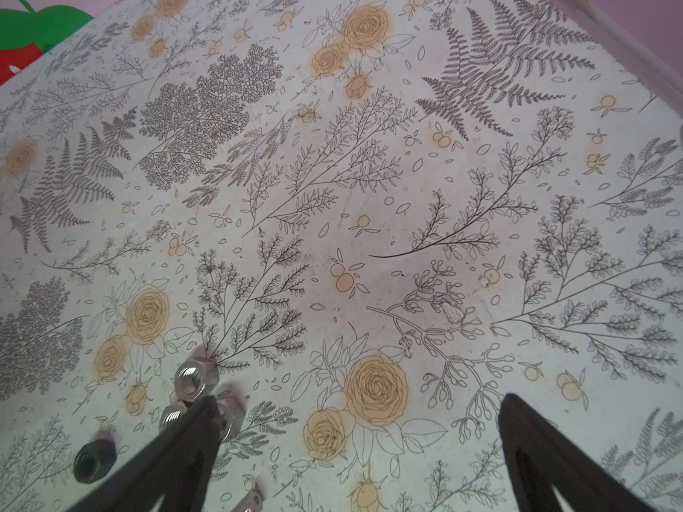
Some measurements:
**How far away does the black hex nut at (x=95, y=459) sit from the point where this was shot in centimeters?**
19.6 cm

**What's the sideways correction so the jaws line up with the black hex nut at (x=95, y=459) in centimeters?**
18.1 cm to the left

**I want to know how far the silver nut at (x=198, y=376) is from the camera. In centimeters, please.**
19.3 cm

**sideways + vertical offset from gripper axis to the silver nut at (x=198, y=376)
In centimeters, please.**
11.0 cm to the left and 6.8 cm down

